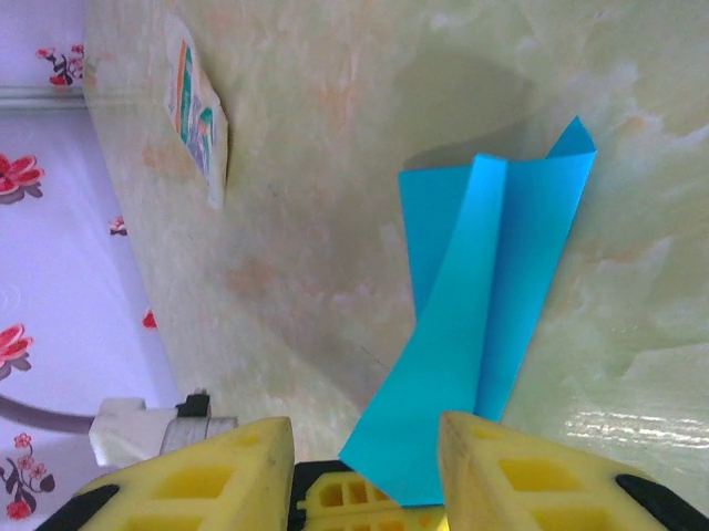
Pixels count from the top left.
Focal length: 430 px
Checking: how far is point (641, 382) from my camera right now? Round it. Tell me briefly. -> Point (641, 382) sits about 0.13 m away.
How far does the small printed card located at (197, 117) lie from the point of view of this shot? Round it. Tell me briefly. -> Depth: 0.29 m.
farther from camera: point (125, 54) than point (462, 479)? Reply YES or NO. -> YES.
How distant is point (125, 54) from the small printed card located at (197, 117)? Round it. Tell me briefly. -> Roughly 0.25 m.
Give me the depth of point (682, 191). Round it. Tell me briefly. -> That's 0.11 m.
